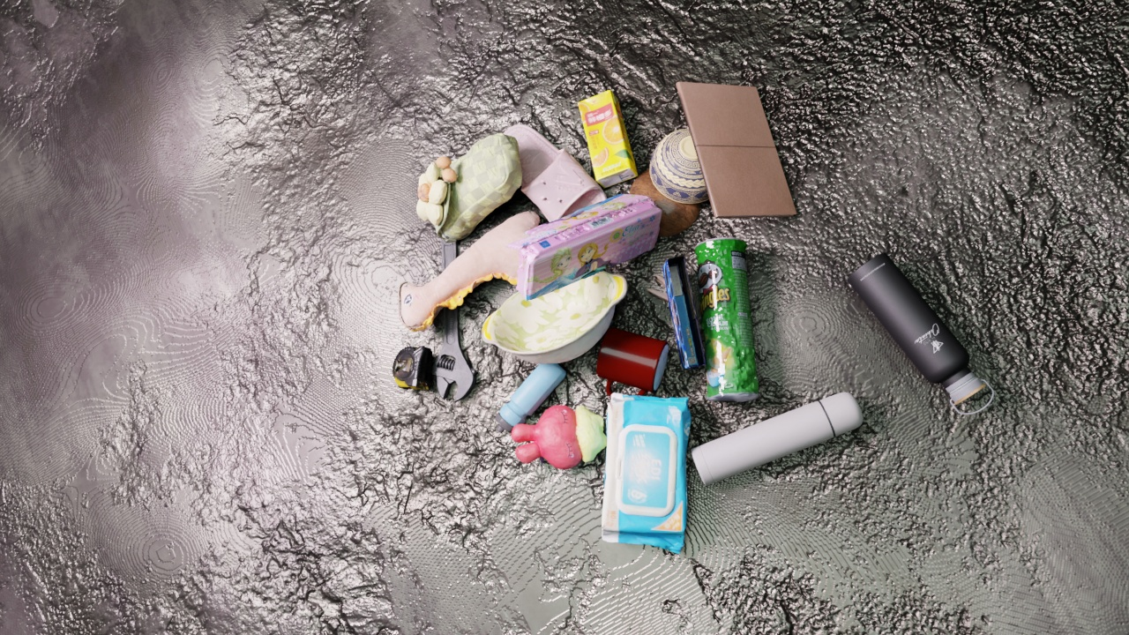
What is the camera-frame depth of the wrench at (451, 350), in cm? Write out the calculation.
Opposite edges: (456, 243), (455, 400)
Real span across the view ≈ 24.3 cm
Span in pixels = √((456 − 455)² + (400 − 243)²) = 157 px
Focal length ≈ 810 px
Distance from the camera = focal length × real span ÷ span in pixels = 810 × 24.3 ÷ 157 = 125.4 cm
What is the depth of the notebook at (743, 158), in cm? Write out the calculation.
Opposite edges: (717, 84), (756, 216)
Real span across the view ≈ 19.6 cm
Span in pixels = √((756 − 717)² + (216 − 84)²) = 138 px
Distance from the camera = focal length × real span ÷ span in pixels = 810 × 19.6 ÷ 138 = 115.0 cm
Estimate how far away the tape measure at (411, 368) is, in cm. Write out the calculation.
Opposite edges: (413, 347), (413, 389)
Real span across the view ≈ 6.4 cm
Span in pixels = 389 − 347 = 42 px
Distance from the camera = focal length × real span ÷ span in pixels = 810 × 6.4 ÷ 42 = 123.4 cm
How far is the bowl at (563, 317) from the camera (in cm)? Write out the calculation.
Opposite edges: (481, 332), (625, 295)
Real span across the view ≈ 21.2 cm
Span in pixels = √((625 − 481)² + (332 − 295)²) = 149 px
Distance from the camera = focal length × real span ÷ span in pixels = 810 × 21.2 ÷ 149 = 115.2 cm
